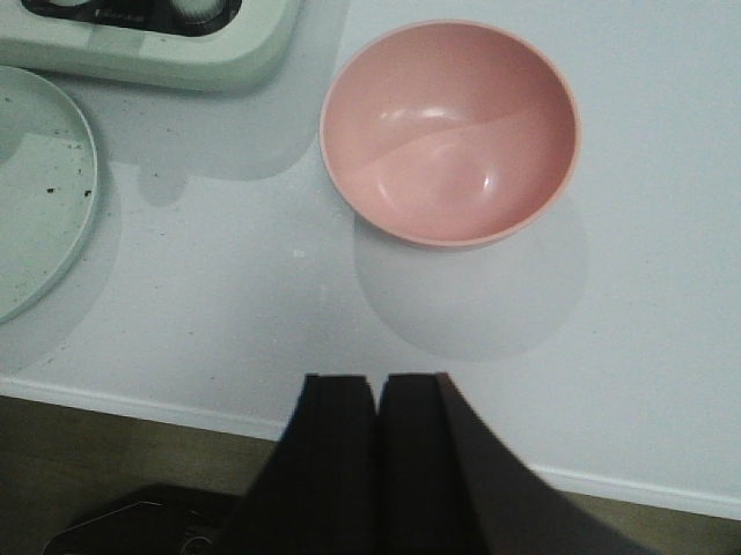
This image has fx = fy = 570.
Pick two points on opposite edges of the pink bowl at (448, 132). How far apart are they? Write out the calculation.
Actual size: about 13.6 cm
Edges: (320, 133), (578, 133)
Size in the image = 578 - 320 = 258 px
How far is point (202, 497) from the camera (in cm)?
102.8
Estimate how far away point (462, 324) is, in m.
0.324
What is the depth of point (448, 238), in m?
0.325
